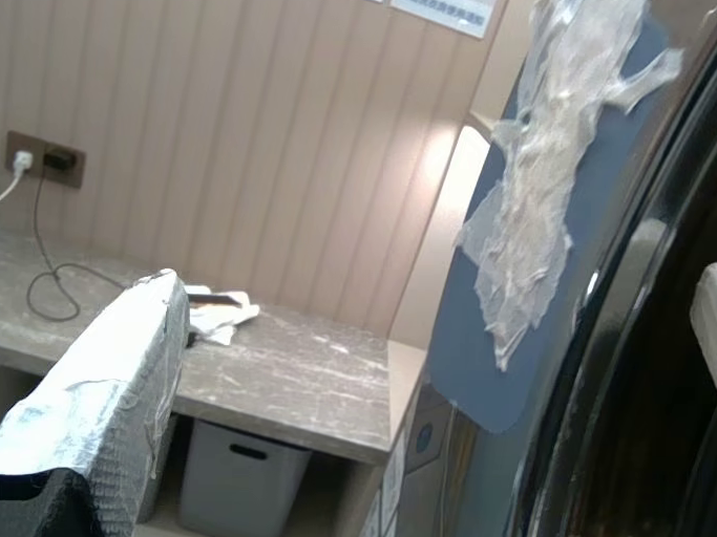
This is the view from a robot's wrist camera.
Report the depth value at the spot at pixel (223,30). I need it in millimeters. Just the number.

1505

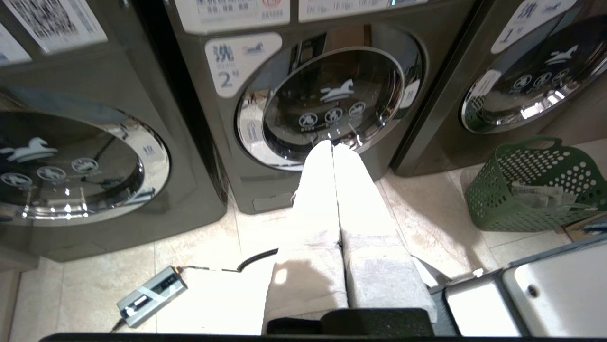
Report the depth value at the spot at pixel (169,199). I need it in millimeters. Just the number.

1021

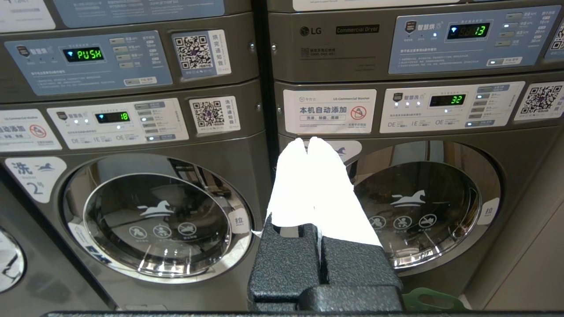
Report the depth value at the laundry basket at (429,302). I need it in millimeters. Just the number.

887

